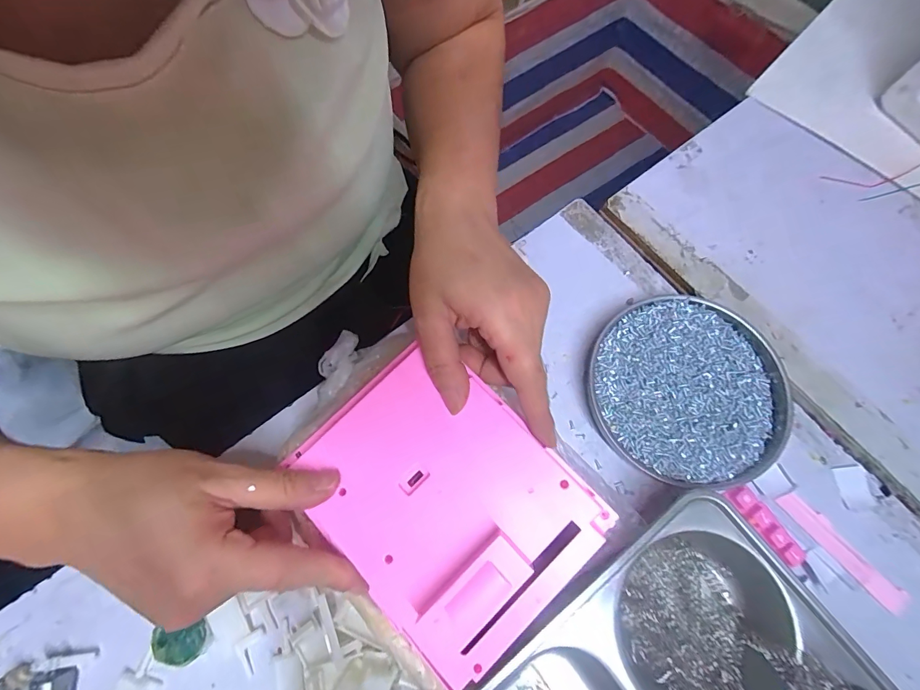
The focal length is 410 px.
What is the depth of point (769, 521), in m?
0.27
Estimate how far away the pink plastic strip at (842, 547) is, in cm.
27.3
